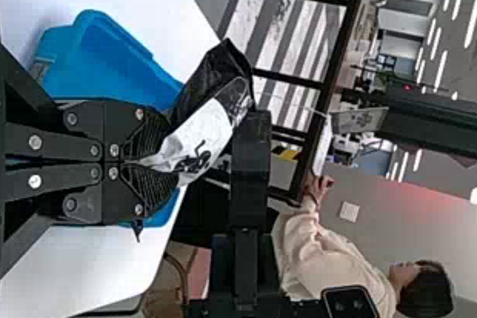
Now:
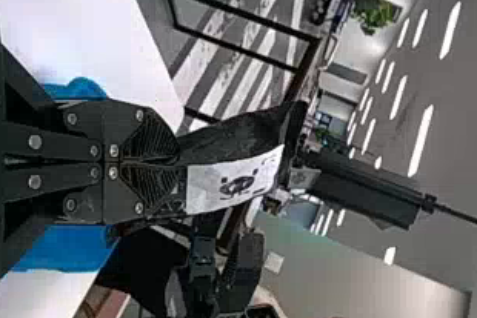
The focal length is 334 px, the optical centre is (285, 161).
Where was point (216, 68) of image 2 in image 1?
[265, 22]
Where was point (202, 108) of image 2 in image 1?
[258, 64]
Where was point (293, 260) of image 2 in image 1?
[370, 209]
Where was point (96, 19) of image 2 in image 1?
out of view
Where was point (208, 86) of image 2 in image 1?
[260, 42]
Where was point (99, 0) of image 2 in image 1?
out of view
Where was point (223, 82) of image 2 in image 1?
[275, 35]
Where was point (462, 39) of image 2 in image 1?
out of view
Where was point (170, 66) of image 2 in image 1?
[217, 27]
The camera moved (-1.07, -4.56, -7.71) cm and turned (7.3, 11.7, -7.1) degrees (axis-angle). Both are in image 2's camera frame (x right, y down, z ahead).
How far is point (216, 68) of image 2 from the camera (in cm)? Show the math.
Same point in image 1: (265, 22)
Lens distortion: small
Corrected for the turn = (265, 22) rotated by (-7.3, -11.7, 7.1) degrees = (212, 61)
Shift in y = 61 - 68 = -7 px, too small to triangulate
Estimated depth ≈ 320.6 cm
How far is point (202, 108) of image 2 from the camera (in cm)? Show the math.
Same point in image 1: (258, 64)
Lens distortion: small
Corrected for the turn = (258, 64) rotated by (-7.3, -11.7, 7.1) degrees = (199, 99)
Shift in y = 99 - 108 = -9 px, too small to triangulate
Estimated depth ≈ 323.6 cm
